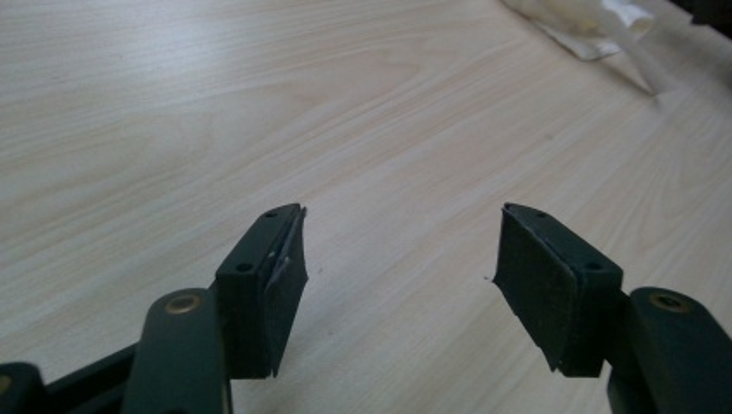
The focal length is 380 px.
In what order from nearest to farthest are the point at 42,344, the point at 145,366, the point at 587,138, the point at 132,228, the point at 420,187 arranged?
1. the point at 145,366
2. the point at 42,344
3. the point at 132,228
4. the point at 420,187
5. the point at 587,138

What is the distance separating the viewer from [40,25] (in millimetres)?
179

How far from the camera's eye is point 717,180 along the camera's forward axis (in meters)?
0.26

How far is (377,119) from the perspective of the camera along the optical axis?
0.675 feet

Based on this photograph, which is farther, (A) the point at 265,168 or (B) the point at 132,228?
(A) the point at 265,168

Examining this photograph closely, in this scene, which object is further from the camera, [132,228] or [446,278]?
[446,278]

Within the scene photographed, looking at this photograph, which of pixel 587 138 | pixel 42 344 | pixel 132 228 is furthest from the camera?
pixel 587 138

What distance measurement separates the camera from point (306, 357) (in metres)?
0.13

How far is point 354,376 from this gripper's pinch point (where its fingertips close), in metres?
0.06

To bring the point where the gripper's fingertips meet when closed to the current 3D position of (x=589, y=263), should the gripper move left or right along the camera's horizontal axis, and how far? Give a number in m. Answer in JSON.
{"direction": "right", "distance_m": 0.033}

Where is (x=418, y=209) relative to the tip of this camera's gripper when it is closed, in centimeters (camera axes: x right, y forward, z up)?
(1.5, 6.7, 0.5)

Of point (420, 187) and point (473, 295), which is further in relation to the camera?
point (420, 187)

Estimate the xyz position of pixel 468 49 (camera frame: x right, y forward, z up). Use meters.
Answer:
(0.076, 0.273, 0.115)

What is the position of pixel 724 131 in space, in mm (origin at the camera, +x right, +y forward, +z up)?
(294, 304, 61)

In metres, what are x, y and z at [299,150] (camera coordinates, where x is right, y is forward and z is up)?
(-0.031, 0.179, 0.027)

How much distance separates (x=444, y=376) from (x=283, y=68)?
17.5cm

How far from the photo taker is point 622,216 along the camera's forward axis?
216 millimetres

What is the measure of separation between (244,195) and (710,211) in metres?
0.29

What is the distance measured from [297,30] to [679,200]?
0.872 feet

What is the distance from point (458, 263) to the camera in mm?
168

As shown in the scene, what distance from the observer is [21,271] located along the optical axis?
0.12 metres

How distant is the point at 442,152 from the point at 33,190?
180mm

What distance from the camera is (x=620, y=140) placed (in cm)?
25.9

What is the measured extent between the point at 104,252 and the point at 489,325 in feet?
0.49

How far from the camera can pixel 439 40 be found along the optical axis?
269mm

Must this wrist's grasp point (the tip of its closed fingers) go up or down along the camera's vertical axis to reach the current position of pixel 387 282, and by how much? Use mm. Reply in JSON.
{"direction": "down", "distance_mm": 25}
